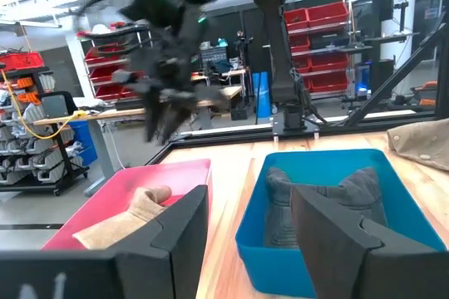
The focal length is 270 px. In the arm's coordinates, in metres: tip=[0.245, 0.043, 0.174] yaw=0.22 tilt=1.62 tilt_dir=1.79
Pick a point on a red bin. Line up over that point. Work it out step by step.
Red bin: at (190, 174)
Where the gripper would land: below the picture
Offset right in the picture ≈ -0.099 m
Offset up in the picture ≈ 0.380 m
Picture right, in the arm's axes = (cos(yaw), sin(yaw)) = (cos(0.22), sin(0.22)) = (0.976, 0.218)
Picture up, in the arm's axes = (-sin(yaw), cos(yaw)) = (-0.218, 0.976)
Move = offset right × picture right + offset up × picture up = -0.099 × (0.976, 0.218) + 0.380 × (-0.218, 0.976) = (-0.179, 0.349) m
Target = tip + move = (0.245, 0.043) + (-0.179, 0.349) = (0.066, 0.392) m
Distance to move = √((-0.179)² + 0.349²) = 0.392 m
Lined up already (within 0.02 m)? 0.392 ≥ 0.02, so no
